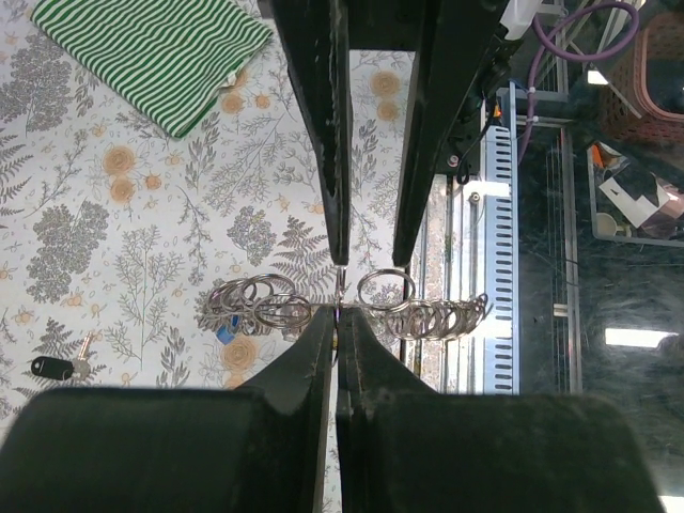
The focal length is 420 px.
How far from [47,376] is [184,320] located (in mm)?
158

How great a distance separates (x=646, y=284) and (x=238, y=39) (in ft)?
1.97

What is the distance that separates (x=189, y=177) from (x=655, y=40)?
0.67 m

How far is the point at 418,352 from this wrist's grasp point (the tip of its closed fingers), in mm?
342

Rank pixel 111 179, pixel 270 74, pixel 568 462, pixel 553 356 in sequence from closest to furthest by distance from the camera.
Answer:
pixel 568 462 < pixel 553 356 < pixel 111 179 < pixel 270 74

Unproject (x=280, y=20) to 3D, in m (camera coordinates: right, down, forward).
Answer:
(-0.015, -0.056, 0.095)

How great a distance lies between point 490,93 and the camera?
436mm

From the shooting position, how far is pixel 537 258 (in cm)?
49.7

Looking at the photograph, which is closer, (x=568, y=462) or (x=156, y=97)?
(x=568, y=462)

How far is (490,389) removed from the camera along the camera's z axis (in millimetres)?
460

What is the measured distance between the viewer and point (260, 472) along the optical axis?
0.04 meters

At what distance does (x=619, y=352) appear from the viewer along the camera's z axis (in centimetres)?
47.2

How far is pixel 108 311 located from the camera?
475 millimetres

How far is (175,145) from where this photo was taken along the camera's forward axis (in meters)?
0.53

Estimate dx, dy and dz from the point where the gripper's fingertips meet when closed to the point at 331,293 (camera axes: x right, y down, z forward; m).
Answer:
(-0.011, 0.018, 0.334)

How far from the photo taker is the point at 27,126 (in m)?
0.53

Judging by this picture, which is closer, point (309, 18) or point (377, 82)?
point (309, 18)

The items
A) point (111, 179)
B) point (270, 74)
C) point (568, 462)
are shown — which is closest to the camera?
point (568, 462)

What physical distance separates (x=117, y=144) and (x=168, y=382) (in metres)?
0.30

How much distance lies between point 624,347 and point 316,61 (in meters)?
0.52

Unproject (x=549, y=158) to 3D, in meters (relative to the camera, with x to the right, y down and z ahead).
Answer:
(0.263, -0.132, 0.529)

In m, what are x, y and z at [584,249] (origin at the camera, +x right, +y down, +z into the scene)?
(0.291, -0.015, 0.500)

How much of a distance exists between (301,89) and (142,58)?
558mm

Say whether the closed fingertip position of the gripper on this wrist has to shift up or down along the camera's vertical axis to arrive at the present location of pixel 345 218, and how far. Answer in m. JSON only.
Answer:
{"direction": "up", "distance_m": 0.032}

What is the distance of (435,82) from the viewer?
101mm

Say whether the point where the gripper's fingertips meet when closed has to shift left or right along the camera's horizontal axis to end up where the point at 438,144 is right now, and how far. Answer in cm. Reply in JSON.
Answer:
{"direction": "right", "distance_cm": 2.9}
